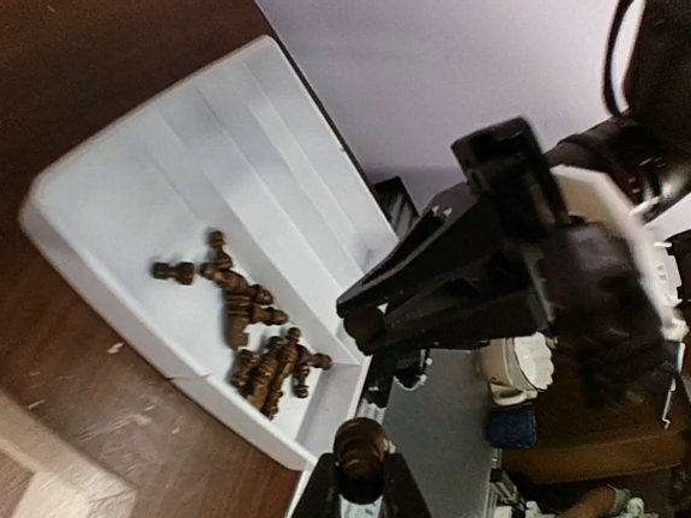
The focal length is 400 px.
The distance between the lens and the point at (364, 125) is 0.533 m.
Measured from the camera, the point at (166, 347) is 0.197 m away.
The distance from the point at (366, 246) to the point at (166, 347) is 0.298 m.
